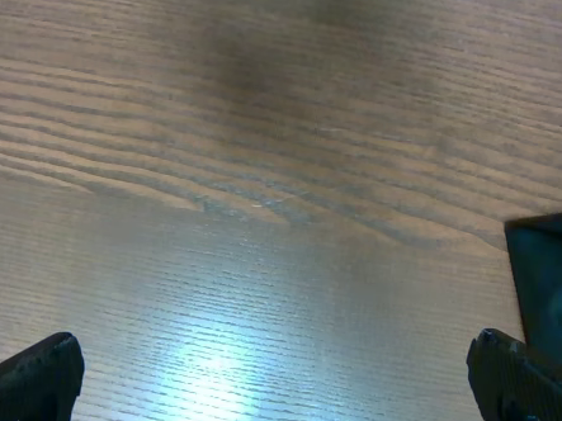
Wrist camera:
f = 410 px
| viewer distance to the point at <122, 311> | 280mm. |
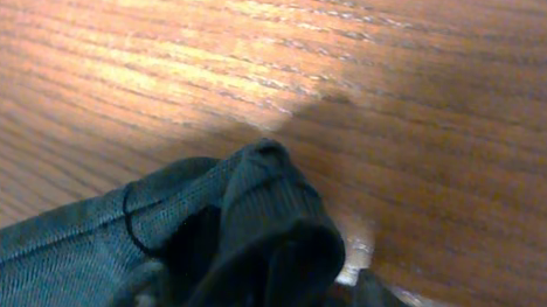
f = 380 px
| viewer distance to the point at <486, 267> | 94mm. |
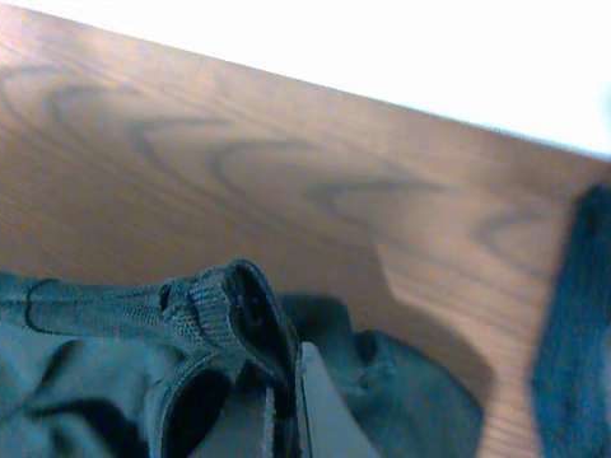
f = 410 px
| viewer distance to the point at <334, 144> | 372mm. |
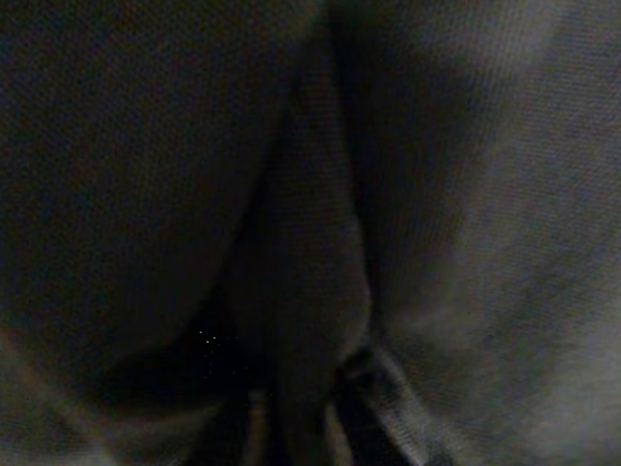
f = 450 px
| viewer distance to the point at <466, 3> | 66mm. |
